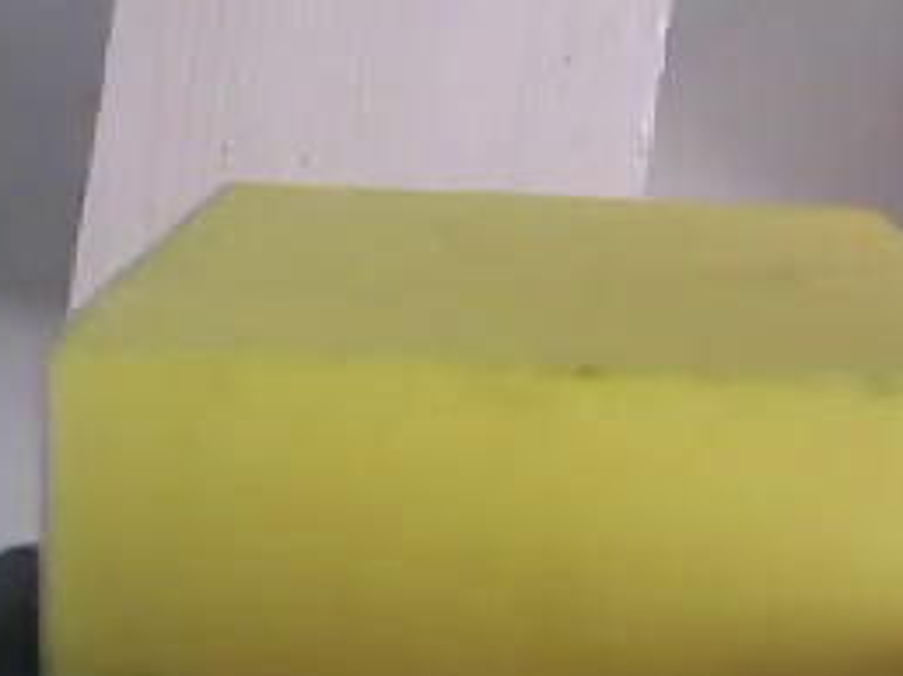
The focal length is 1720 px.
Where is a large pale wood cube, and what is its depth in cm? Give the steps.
Location: (330, 15)
Edges: (108, 65), (649, 136)
Size in the image = sqrt((649 - 108)^2 + (136 - 65)^2) = 546 px
Actual size: about 7.8 cm
Distance from the camera = focal length * actual size / size in the image = 1720 * 7.8 / 546 = 24.6 cm
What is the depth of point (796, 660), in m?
0.093
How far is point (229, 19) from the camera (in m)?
0.246
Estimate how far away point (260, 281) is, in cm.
10.9
